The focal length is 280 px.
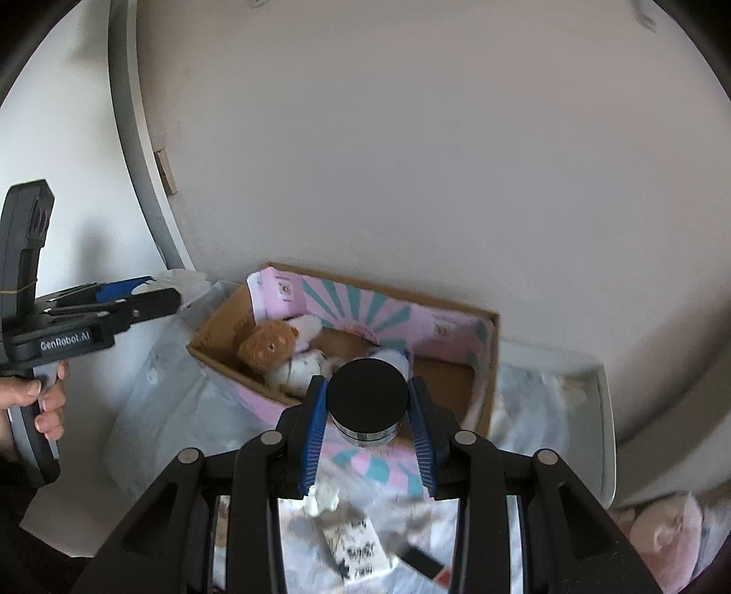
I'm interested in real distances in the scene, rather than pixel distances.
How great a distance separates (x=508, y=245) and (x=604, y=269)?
5.07 inches

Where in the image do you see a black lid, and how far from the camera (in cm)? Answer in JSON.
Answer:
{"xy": [368, 395], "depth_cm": 11.7}

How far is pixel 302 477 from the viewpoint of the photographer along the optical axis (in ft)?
0.225

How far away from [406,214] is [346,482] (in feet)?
0.956

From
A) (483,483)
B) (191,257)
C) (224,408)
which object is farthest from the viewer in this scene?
(191,257)

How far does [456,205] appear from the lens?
266 millimetres

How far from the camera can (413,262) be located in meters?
0.329

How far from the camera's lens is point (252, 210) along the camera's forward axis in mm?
355

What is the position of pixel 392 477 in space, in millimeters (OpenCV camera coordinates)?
(27, 163, 233)

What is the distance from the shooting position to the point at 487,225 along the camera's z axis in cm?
26.6

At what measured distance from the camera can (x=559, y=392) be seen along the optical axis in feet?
1.018

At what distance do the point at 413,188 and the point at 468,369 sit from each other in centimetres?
23.9

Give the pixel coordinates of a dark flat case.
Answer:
(425,564)

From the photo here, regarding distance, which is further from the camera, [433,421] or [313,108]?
[313,108]

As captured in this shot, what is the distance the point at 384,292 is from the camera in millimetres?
345

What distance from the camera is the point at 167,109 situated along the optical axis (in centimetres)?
27.5

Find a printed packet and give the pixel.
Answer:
(361, 553)

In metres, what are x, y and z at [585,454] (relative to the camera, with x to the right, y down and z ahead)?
(0.275, 0.185, 0.232)

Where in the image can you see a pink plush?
(663, 530)

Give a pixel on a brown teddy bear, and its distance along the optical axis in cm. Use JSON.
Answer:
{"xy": [270, 347], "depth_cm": 31.8}

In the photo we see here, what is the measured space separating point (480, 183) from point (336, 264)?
0.686ft

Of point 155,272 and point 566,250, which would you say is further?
point 155,272
